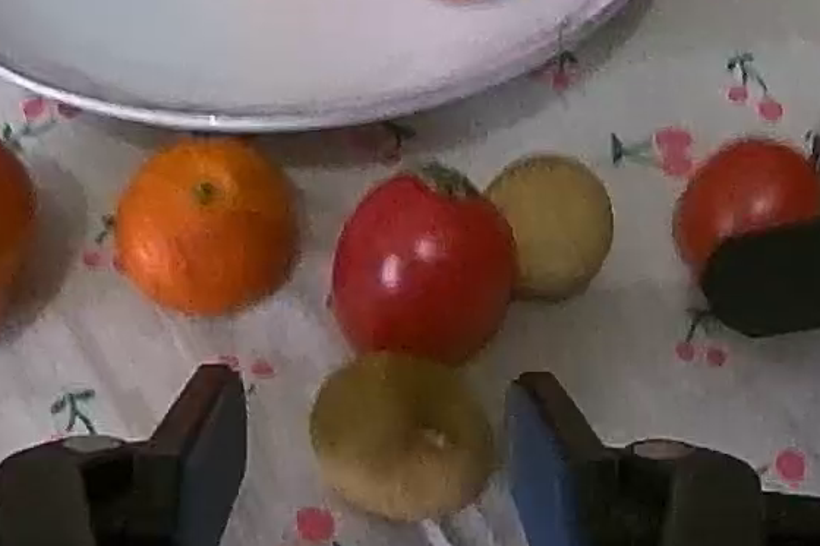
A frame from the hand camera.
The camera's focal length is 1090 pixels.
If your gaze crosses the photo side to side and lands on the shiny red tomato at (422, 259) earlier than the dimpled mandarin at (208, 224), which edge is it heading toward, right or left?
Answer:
left
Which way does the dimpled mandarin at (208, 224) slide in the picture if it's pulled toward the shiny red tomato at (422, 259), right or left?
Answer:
right
